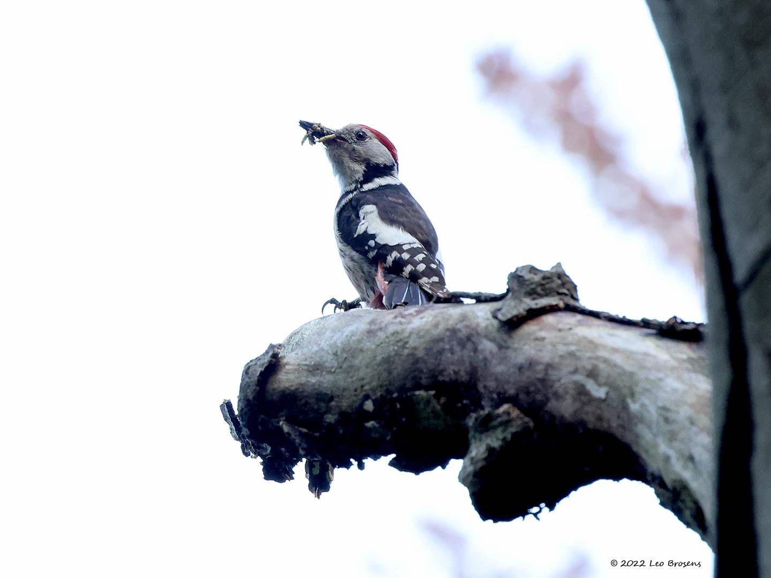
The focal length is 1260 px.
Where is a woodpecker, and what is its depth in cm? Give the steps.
Pixel: (378, 220)
Edge pixels: (341, 128), (413, 304)
Apparent span = sqrt((413 - 341)**2 + (304 - 128)**2) = 190 px
True span ~ 11.3 cm
Depth = focal length * true span / apparent span = 1260 * 11.3 / 190 = 74.9 cm
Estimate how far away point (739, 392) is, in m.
0.303
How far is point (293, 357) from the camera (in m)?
0.447
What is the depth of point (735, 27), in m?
0.304
